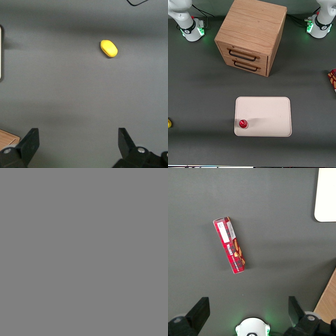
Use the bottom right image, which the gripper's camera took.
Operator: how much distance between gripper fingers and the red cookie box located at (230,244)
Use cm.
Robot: ~35.3 cm
